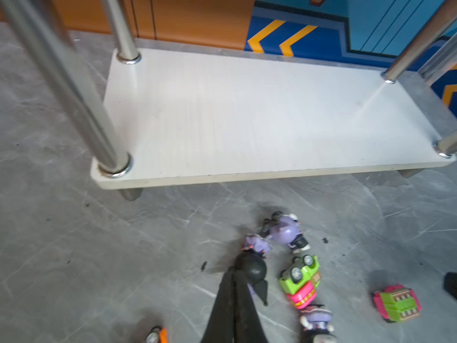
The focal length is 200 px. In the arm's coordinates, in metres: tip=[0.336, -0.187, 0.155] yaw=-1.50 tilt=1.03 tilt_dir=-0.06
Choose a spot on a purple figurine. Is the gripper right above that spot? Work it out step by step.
Purple figurine: at (280, 228)
Where the gripper would land: (203, 293)
Error right in the picture ~ 0.080 m
Error up in the picture ~ 0.060 m
Picture right, in the arm's axes = (cos(yaw), sin(yaw)) = (cos(-1.50), sin(-1.50)) = (0.071, -0.997)
Picture up, in the arm's axes = (-sin(yaw), cos(yaw)) = (0.997, 0.071)
Move = error right * picture right + error up * picture up = 0.080 * (0.071, -0.997) + 0.060 * (0.997, 0.071) = (0.066, -0.075) m
New position = tip + move = (0.336, -0.187) + (0.066, -0.075) = (0.402, -0.262) m
Length of the move = sqrt(0.066**2 + (-0.075)**2) = 0.100 m
Lined up (within 0.02 m)? 0.100 >= 0.02, so no
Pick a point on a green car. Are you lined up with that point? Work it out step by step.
Green car: at (302, 272)
Where the gripper would land: (203, 293)
Error right in the picture ~ 0.104 m
Error up in the picture ~ 0.018 m
Picture right, in the arm's axes = (cos(yaw), sin(yaw)) = (cos(-1.50), sin(-1.50)) = (0.071, -0.997)
Picture up, in the arm's axes = (-sin(yaw), cos(yaw)) = (0.997, 0.071)
Move = error right * picture right + error up * picture up = 0.104 * (0.071, -0.997) + 0.018 * (0.997, 0.071) = (0.025, -0.102) m
New position = tip + move = (0.336, -0.187) + (0.025, -0.102) = (0.361, -0.289) m
Length of the move = sqrt(0.025**2 + (-0.102)**2) = 0.105 m
Lined up (within 0.02 m)? 0.105 >= 0.02, so no
